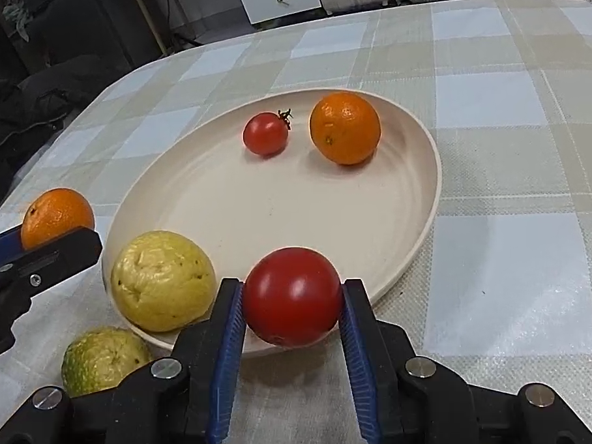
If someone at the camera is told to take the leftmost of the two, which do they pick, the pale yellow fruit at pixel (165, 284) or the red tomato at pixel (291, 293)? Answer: the pale yellow fruit
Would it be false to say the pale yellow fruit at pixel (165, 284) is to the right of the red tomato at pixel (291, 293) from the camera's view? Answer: yes
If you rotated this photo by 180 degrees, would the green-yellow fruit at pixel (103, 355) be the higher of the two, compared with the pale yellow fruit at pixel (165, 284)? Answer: yes
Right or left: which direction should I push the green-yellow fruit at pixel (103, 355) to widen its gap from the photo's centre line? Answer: left
